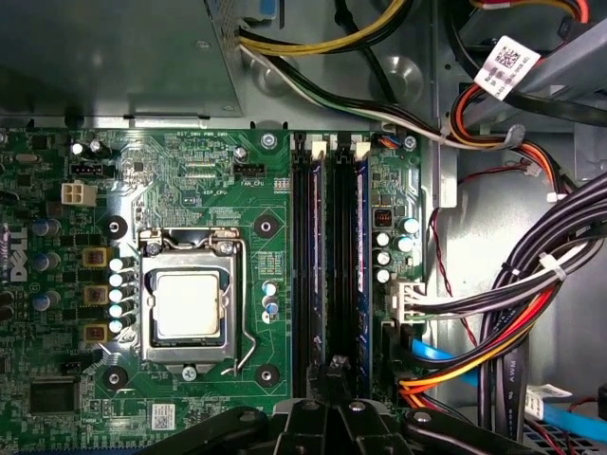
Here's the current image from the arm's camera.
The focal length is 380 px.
[request] Distance, the white tag seen at (506, 63) to the white logo seen at (15, 254)? Reply in plain English.
[reply] That's roughly 22.7cm.
[request] What's the range from the camera to the white tag? Reply in plain English.
[reply] 12.1cm, roughly.
[request] Estimate, in the real 3D scene, the distance from the green motherboard seen at (190, 172) to the small coded sticker seen at (163, 415). Reply in plain English.
[reply] roughly 12.2cm
[request] please estimate depth for the small coded sticker
Reply in plain English.
[reply] That's 18.5cm.
[request] To grasp the white tag, what opening width is needed? Reply in plain English.
[reply] My estimate is 1.4cm.
